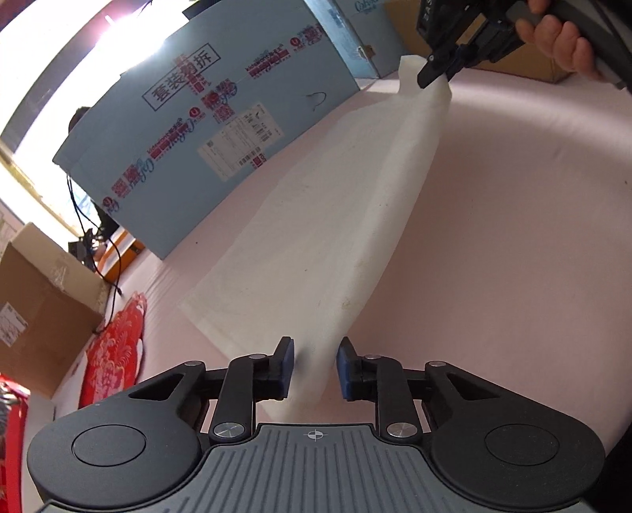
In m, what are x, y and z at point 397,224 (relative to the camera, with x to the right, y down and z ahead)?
(0.048, -0.028, 0.170)

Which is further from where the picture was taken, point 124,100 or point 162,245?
point 162,245

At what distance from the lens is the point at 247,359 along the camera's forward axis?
101 millimetres

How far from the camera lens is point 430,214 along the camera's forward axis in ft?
0.72

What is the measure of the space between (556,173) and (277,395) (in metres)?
0.25

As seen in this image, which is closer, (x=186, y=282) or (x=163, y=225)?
(x=186, y=282)

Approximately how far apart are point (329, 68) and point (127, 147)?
35.5 cm

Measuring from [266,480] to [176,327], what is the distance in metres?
0.32

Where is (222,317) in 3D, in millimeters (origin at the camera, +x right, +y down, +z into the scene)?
(-92, 44, 276)

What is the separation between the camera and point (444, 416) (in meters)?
0.07

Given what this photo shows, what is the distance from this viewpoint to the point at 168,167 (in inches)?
15.80

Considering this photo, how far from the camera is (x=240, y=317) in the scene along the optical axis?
0.25 metres

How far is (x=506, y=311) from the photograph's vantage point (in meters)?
0.14

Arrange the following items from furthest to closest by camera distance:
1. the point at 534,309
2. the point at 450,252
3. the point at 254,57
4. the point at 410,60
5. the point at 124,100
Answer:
the point at 254,57 > the point at 124,100 > the point at 410,60 > the point at 450,252 > the point at 534,309

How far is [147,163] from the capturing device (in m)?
0.38

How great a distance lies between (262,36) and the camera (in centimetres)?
34.6

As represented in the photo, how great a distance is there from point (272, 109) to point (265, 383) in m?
0.45

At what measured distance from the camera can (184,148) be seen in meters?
0.40

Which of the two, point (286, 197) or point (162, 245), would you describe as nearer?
point (286, 197)

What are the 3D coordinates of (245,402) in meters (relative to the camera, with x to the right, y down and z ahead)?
(-0.019, 0.035, 0.073)

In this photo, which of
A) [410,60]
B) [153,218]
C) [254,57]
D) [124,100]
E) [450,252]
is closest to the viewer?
[450,252]

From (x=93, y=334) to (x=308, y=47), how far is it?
2.335 ft

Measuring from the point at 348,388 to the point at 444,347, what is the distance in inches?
3.37
